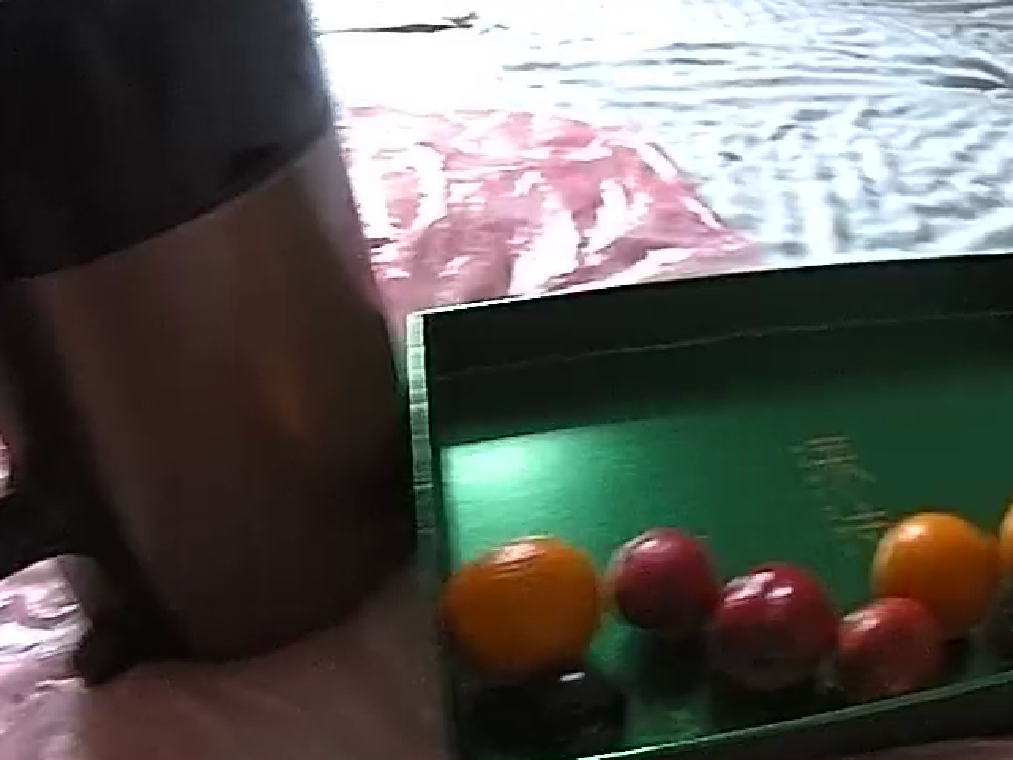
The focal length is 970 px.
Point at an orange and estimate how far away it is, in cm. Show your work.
Pixel: (527, 599)
Endpoints: (446, 626), (601, 589)
Span in pixels = sqrt((601 - 446)**2 + (626 - 589)**2) = 159 px
Actual span ~ 4.4 cm
Depth = focal length * actual span / span in pixels = 970 * 4.4 / 159 = 26.8 cm
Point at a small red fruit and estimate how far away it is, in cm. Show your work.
Pixel: (668, 571)
Endpoints: (664, 529), (664, 636)
Span in pixels = 636 - 529 = 107 px
Actual span ~ 3.2 cm
Depth = focal length * actual span / span in pixels = 970 * 3.2 / 107 = 29.0 cm
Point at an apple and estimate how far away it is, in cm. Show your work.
Pixel: (772, 636)
Endpoints: (710, 628), (837, 628)
Span in pixels = 837 - 710 = 127 px
Actual span ~ 3.6 cm
Depth = focal length * actual span / span in pixels = 970 * 3.6 / 127 = 27.5 cm
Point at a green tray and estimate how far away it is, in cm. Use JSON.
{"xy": [772, 415], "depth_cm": 37.4}
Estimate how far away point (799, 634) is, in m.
0.266
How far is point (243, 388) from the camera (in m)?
0.257
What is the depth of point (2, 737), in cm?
25.7
